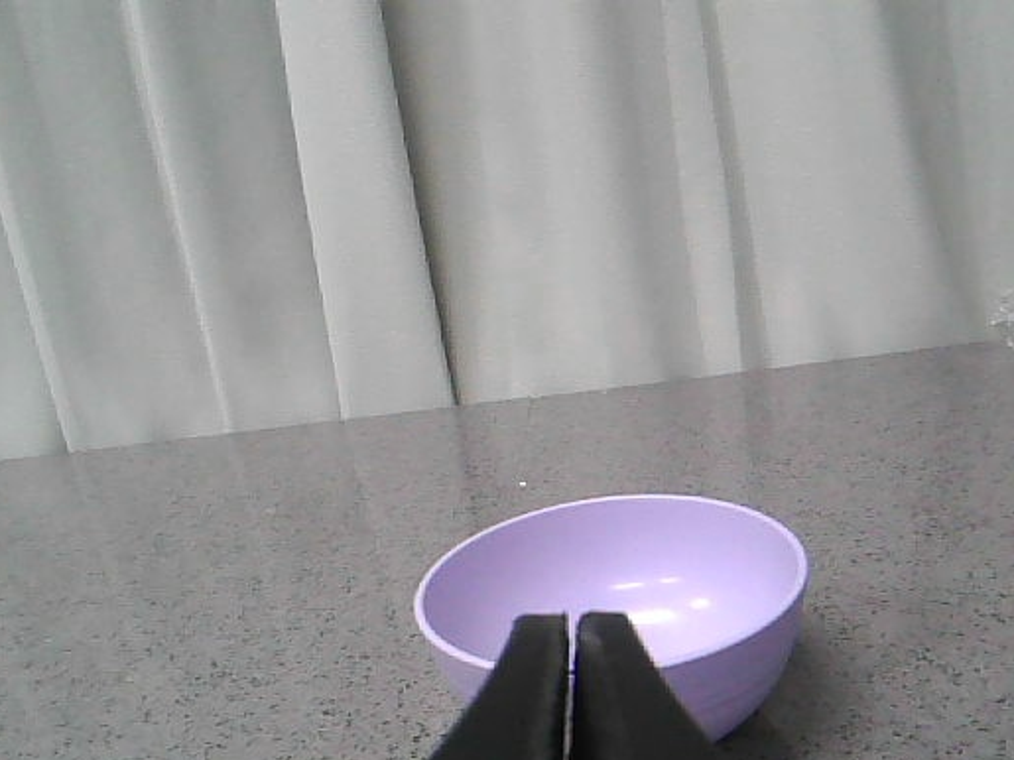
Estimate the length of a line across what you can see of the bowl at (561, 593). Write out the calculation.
Physical span ≈ 13.2 cm
Edge pixels: (427, 572), (798, 632)
Span in the image = sqrt((798 - 427)^2 + (632 - 572)^2) = 376 px
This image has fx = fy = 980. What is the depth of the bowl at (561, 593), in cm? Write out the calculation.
Depth = focal length * physical span / span in the image = 980 * 13.2 / 376 = 34.4 cm
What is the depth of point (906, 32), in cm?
72.7
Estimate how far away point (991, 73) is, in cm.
74.4
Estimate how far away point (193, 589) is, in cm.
51.4
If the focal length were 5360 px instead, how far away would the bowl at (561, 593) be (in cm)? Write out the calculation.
Depth = focal length * physical span / span in the image = 5360 * 13.2 / 376 = 188.2 cm
